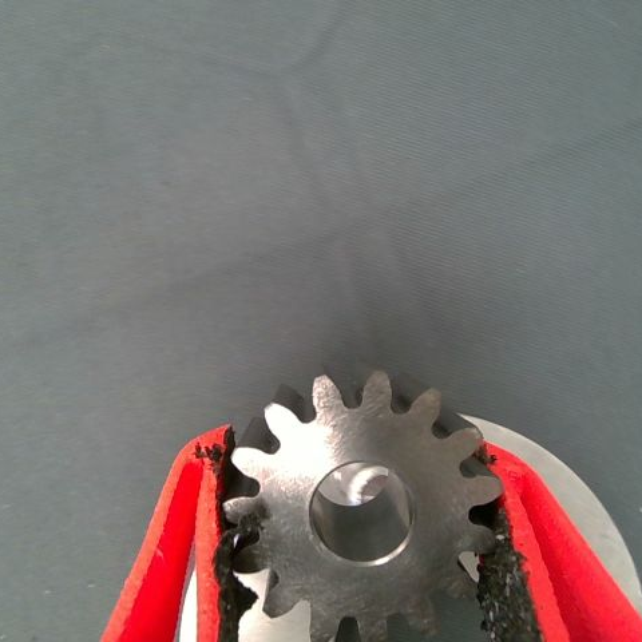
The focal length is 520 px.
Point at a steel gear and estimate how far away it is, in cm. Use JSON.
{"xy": [369, 484], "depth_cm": 9.2}
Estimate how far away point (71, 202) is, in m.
0.16
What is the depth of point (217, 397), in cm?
16.0
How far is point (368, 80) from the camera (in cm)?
16.9
